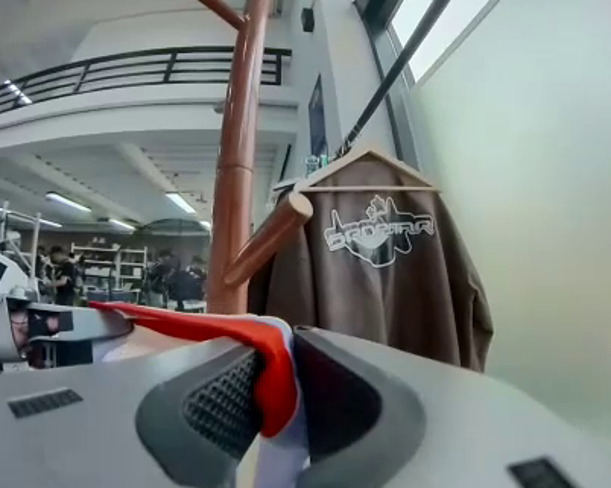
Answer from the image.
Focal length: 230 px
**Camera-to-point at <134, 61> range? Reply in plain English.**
It's about 1.859 m away.

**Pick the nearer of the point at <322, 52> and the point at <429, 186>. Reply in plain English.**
That would be the point at <429, 186>.

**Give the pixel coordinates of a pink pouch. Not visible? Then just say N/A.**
N/A

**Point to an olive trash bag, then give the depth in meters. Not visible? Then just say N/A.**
N/A

